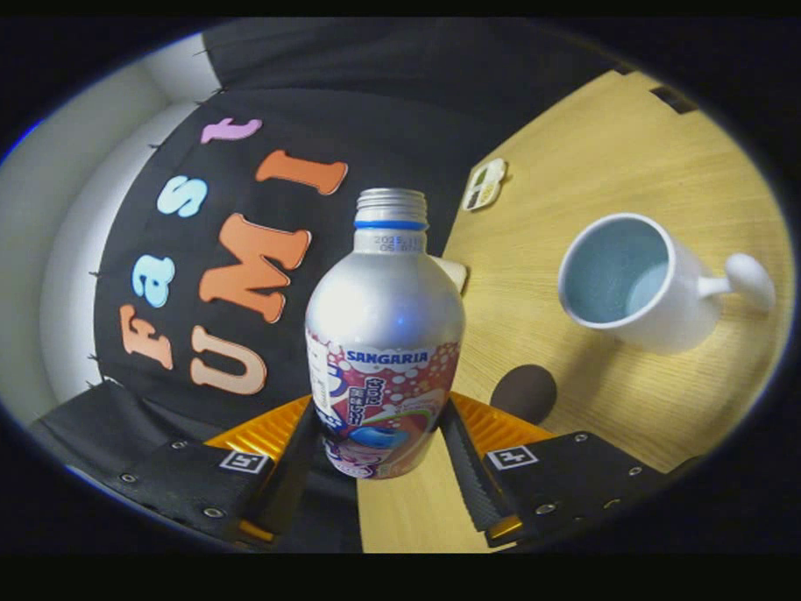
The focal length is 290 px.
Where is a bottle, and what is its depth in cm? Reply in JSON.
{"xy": [383, 338], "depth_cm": 8.9}
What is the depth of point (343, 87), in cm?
69.2
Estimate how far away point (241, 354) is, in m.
0.91
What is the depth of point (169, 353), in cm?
90.3
